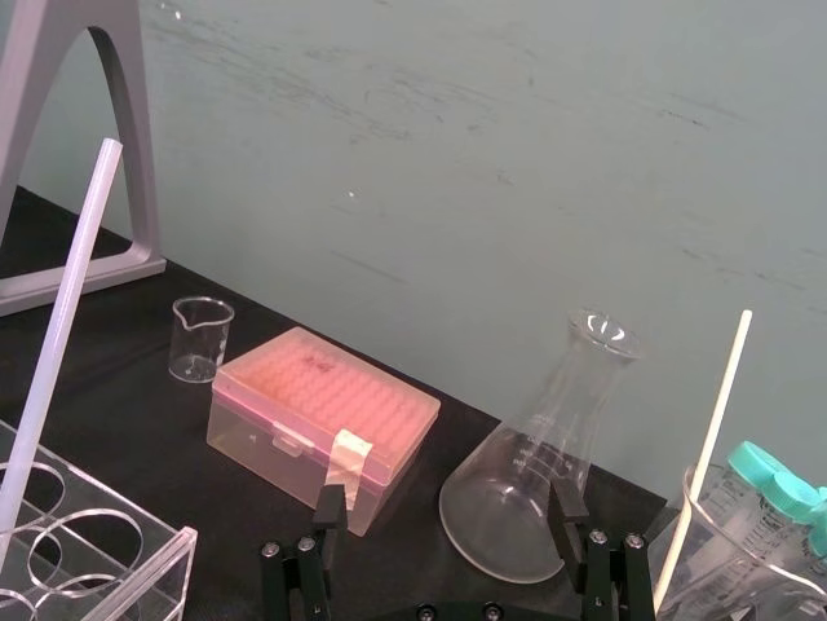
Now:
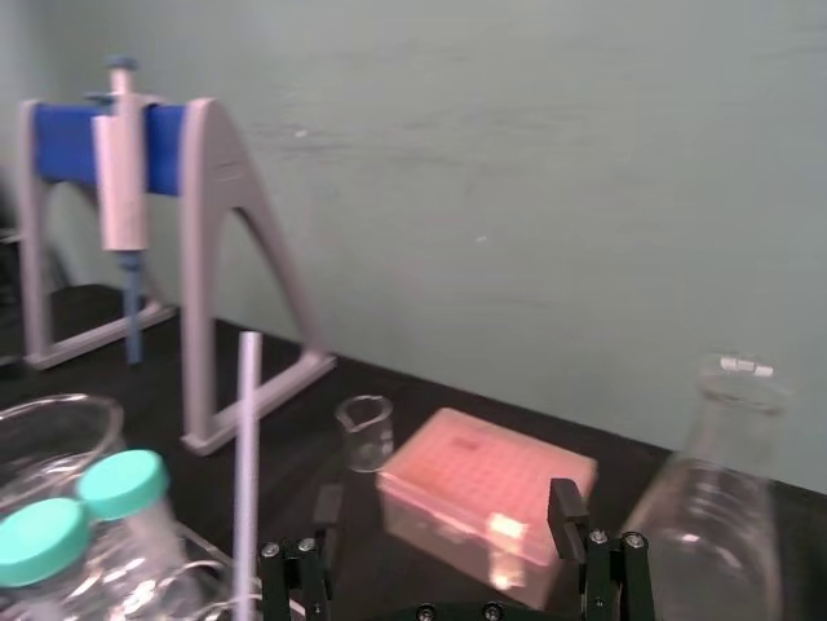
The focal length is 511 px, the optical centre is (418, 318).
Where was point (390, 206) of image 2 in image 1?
[264, 131]
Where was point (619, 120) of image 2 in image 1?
[511, 121]
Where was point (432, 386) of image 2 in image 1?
[276, 316]
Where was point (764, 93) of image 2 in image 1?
[627, 140]
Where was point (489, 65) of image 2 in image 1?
[408, 23]
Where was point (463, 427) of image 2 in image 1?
[315, 348]
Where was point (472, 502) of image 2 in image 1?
[318, 419]
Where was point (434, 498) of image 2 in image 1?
[279, 406]
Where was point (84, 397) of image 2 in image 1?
out of view
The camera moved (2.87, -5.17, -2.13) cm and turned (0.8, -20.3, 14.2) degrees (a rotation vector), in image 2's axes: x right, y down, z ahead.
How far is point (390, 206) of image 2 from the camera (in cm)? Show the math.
Match in image 1: (264, 131)
Lens distortion: small
Without the rotation = (264, 131) rotated by (-0.8, 20.3, -14.2) degrees = (411, 168)
Parallax in y = 168 - 206 = -38 px
Pixels from centre = 168 - 318 = -150 px
Depth = (focal length × move down - pixels from centre × move ahead) / parallax = (511 × (-5.17) - (-150) × (-2.13)) / (-38) = (-2641.87 - 319.5) / (-38) = -2961.37 / (-38) = 77.9 cm
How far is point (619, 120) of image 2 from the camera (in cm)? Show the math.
Match in image 1: (511, 121)
Lens distortion: small
Without the rotation = (511, 121) rotated by (-0.8, 20.3, -14.2) degrees = (656, 63)
Parallax in y = 63 - 120 = -57 px
Pixels from centre = 63 - 318 = -255 px
Depth = (focal length × move down - pixels from centre × move ahead) / parallax = (511 × (-5.17) - (-255) × (-2.13)) / (-57) = (-2641.87 - 543.15) / (-57) = -3185.02 / (-57) = 55.9 cm
